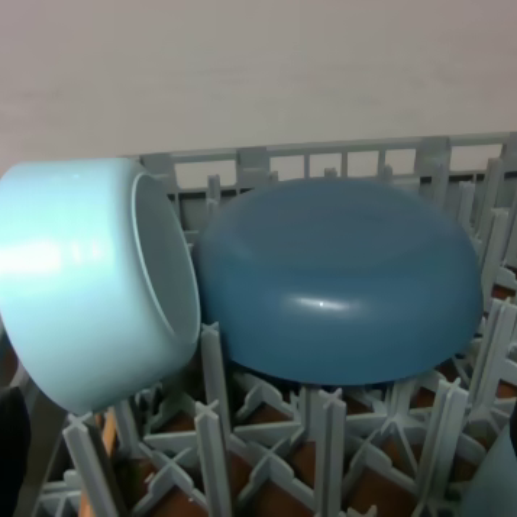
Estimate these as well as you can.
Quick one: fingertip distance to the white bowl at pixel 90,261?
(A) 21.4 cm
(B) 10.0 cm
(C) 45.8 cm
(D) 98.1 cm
B
